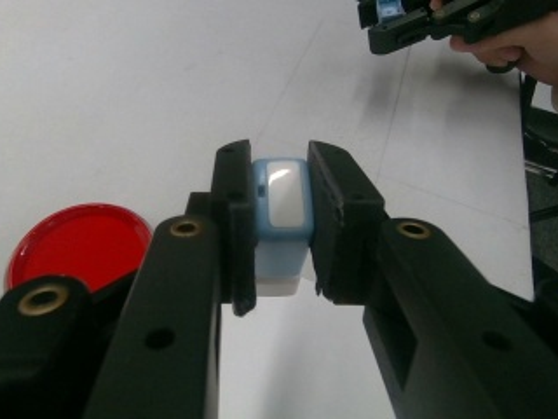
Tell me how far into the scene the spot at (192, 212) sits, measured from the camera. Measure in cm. Close to 9.3 centimeters.
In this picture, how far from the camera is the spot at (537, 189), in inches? It's roughly 53.5 inches from the lens.
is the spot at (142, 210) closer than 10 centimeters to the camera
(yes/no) No.
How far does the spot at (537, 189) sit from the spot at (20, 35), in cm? Roughly 153.0 centimeters.
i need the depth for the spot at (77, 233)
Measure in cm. Roughly 20.4 centimeters.
